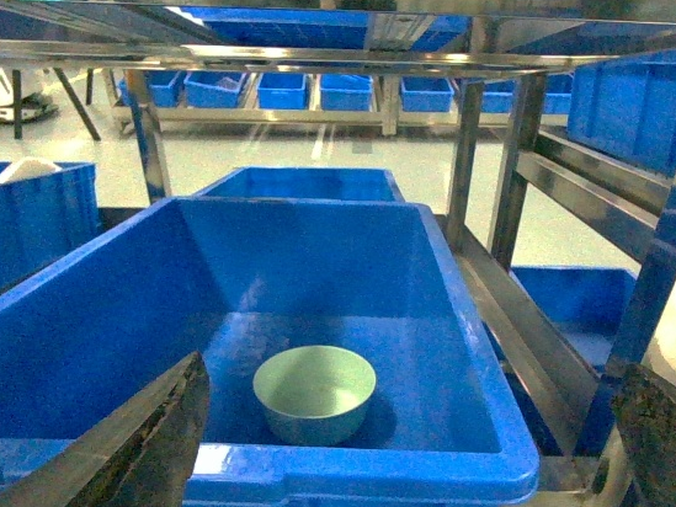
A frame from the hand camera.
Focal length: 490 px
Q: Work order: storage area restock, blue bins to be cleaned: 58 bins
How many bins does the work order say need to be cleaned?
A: 58 bins
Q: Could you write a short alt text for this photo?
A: A round green bowl sits in a large blue bin, with metal racks and more blue bins behind it.
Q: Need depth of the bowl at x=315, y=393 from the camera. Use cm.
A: 53.5 cm.
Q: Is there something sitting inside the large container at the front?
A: Yes, there is.
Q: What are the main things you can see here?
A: Blue bins, a green bowl, metal racks, dark gripper fingers
